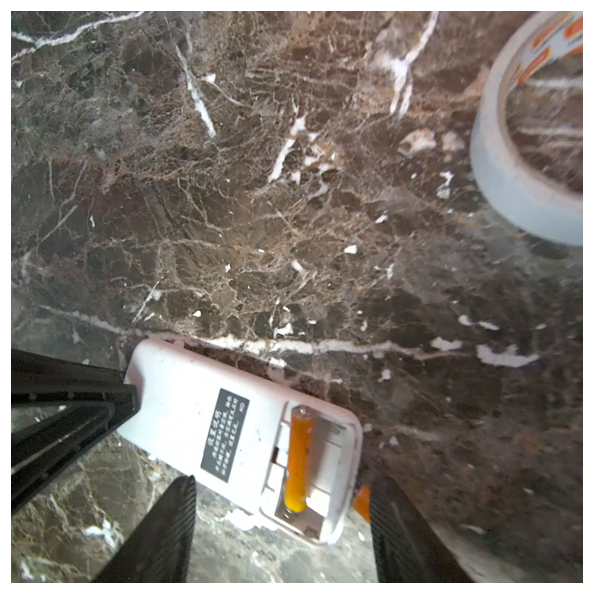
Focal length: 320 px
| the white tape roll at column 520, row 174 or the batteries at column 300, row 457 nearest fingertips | The batteries. |
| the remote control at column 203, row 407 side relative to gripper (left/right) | Left. |
